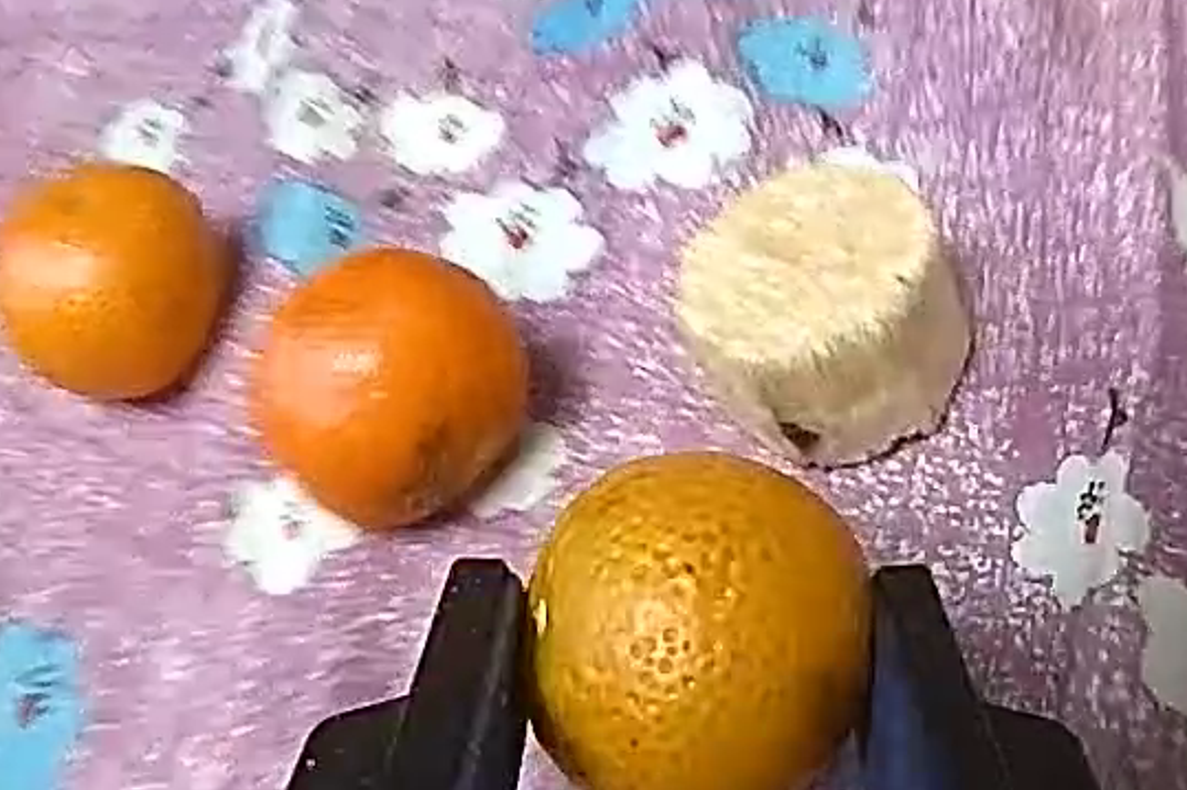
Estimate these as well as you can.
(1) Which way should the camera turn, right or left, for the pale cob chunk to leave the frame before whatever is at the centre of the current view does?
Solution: Left
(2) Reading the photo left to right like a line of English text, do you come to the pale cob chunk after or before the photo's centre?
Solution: After
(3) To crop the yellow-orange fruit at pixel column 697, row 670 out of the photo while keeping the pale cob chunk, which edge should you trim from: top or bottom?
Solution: Bottom
